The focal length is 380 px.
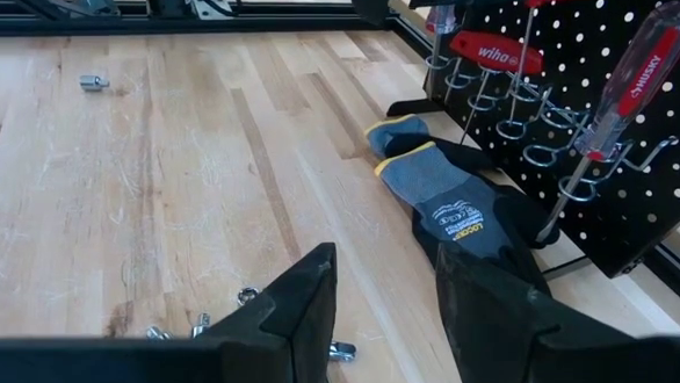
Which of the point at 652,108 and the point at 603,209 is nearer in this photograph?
the point at 652,108

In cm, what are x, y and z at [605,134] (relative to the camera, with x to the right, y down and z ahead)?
(16.7, -3.6, 23.2)

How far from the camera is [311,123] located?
441 millimetres

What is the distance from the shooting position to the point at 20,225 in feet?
0.96

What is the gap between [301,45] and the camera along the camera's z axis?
1.921 feet

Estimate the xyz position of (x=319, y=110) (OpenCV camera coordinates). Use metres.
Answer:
(-0.024, -0.098, 0.462)

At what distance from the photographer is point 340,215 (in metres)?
0.34

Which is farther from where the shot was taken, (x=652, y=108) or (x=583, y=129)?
(x=583, y=129)

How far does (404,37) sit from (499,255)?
1.564 feet

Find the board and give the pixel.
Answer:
[592,78]

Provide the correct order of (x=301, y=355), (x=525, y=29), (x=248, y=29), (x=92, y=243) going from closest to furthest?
(x=301, y=355) < (x=92, y=243) < (x=525, y=29) < (x=248, y=29)

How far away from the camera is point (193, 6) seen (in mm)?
562

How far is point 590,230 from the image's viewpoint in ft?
1.01

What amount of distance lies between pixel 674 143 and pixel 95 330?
0.40 meters

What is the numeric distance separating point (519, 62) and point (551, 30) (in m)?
0.04

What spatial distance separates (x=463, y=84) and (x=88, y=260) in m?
0.37

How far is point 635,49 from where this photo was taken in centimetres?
20.1

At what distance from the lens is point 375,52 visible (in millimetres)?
605
